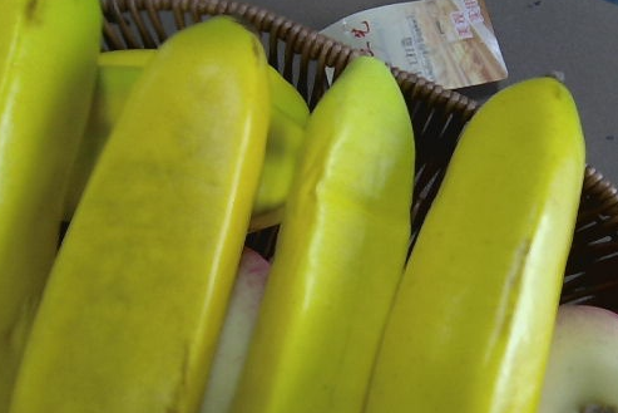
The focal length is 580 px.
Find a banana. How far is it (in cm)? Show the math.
Pixel: (458, 372)
Endpoints: (395, 299), (551, 329)
Apparent size = sqrt((551 - 395)^2 + (329 - 299)^2) = 159 px
Real size: about 3.9 cm
Depth = focal length * real size / apparent size = 580 * 3.9 / 159 = 14.2 cm
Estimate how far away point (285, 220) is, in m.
0.15
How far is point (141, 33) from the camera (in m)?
0.20
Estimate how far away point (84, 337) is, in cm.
12.2
